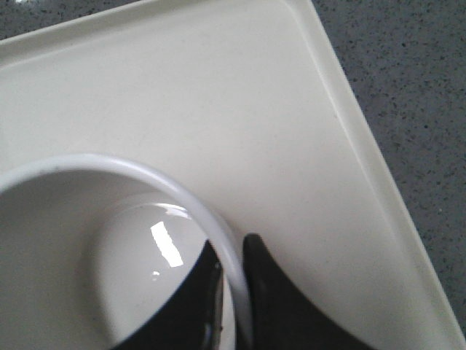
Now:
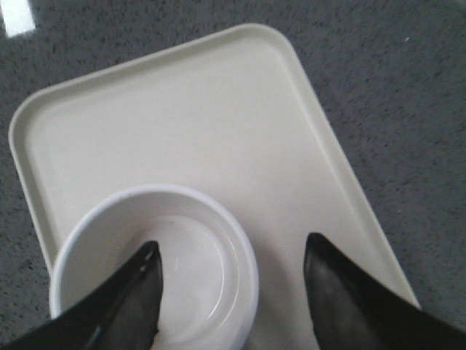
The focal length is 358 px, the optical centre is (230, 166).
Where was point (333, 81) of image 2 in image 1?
[362, 43]
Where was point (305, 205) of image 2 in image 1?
[320, 198]
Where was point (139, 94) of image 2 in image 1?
[116, 53]
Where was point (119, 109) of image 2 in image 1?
[90, 70]
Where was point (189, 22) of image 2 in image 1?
out of view
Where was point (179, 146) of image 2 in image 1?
[163, 119]
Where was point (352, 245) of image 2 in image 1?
[379, 251]
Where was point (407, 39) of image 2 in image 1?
out of view
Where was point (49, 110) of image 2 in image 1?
[3, 69]
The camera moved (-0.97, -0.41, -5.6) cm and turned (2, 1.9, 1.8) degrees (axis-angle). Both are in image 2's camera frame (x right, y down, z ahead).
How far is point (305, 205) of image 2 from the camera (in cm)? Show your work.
Match in image 1: (320, 198)
Lens distortion: small
Corrected for the turn = (320, 198) rotated by (-2, -1.9, -1.8) degrees = (309, 208)
Disparity in x = 309 - 305 = 4 px, too small to triangulate
Estimated depth ≈ 27.0 cm
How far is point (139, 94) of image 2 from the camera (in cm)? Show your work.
Match in image 1: (116, 53)
Lens distortion: small
Corrected for the turn = (116, 53) rotated by (-2, -1.9, -1.8) degrees = (101, 69)
Disparity in x = 101 - 139 = -38 px
Pixels from centre = 101 - 230 = -129 px
Depth = (focal length * move right - pixels from centre * move ahead) / disparity = (358 * (-0.97) - (-129) * (-5.6)) / (-38) = (-347.26 - 722.4) / (-38) = -1069.66 / (-38) = 28.1 cm
